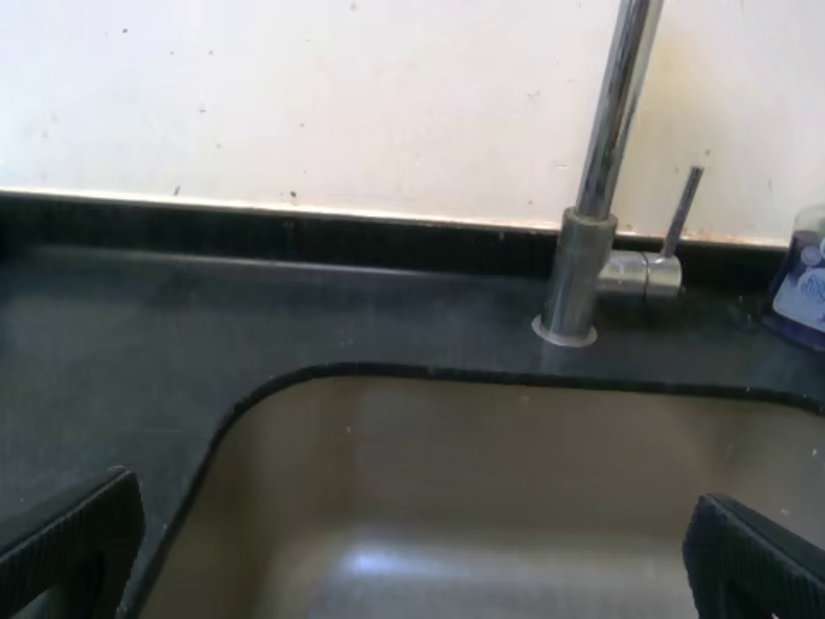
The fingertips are 14.9 cm off the counter.
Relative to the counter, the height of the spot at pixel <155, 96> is 12.5 cm.
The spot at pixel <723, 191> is 8.0 cm above the counter.
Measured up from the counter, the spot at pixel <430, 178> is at 7.6 cm.
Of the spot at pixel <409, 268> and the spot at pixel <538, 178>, the spot at pixel <409, 268> is lower.
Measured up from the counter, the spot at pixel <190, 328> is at 0.0 cm.
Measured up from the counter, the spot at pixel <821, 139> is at 12.9 cm.
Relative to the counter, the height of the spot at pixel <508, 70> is 16.2 cm.
